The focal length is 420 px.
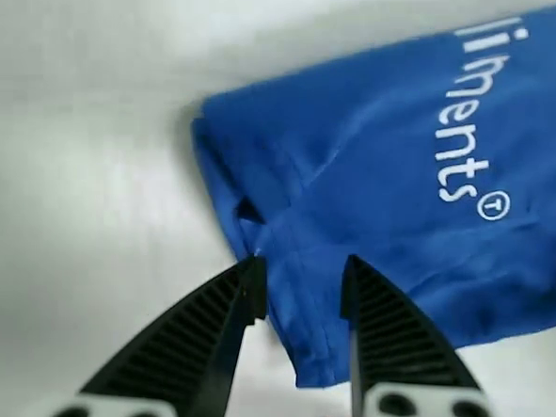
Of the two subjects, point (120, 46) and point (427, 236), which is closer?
point (120, 46)

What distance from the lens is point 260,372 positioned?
8.90 inches

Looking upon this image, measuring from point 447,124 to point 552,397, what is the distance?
0.661ft

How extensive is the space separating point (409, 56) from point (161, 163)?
9.4 centimetres

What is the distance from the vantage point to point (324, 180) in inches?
6.34

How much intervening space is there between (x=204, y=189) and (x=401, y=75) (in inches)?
3.24

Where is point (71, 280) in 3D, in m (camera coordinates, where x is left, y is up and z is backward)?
(0.090, -0.032, -0.189)

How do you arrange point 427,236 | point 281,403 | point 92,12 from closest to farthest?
1. point 92,12
2. point 427,236
3. point 281,403

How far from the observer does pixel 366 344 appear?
0.301 ft

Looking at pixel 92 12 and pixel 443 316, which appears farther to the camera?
pixel 443 316

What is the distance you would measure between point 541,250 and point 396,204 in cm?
6.9

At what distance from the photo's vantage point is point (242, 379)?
229 millimetres

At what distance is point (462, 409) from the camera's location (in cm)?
7.5

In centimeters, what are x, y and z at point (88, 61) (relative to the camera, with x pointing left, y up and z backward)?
(6.1, 4.8, -13.9)

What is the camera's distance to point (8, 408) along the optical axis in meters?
0.237

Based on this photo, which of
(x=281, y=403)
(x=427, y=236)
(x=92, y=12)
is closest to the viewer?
(x=92, y=12)

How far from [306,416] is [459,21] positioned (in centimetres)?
21.9

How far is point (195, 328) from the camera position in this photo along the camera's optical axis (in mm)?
99

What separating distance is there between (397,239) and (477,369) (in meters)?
0.113

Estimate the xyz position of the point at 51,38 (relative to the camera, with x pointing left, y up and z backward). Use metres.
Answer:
(0.071, 0.054, -0.135)

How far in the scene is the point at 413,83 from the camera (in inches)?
5.50

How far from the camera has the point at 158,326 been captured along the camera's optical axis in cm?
9.8

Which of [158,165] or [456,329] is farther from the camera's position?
[456,329]
